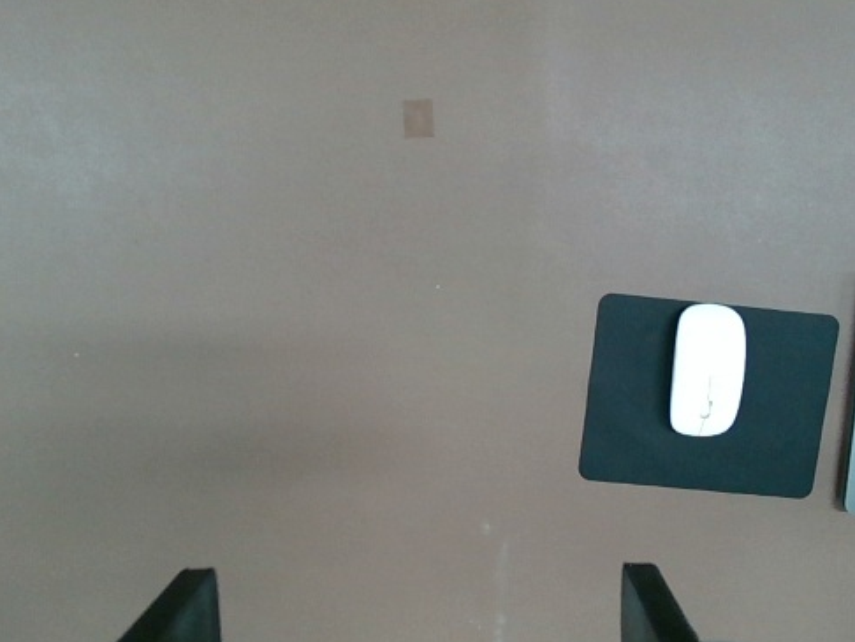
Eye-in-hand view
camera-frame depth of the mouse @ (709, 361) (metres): 0.56
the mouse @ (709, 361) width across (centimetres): 6
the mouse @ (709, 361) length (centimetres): 11
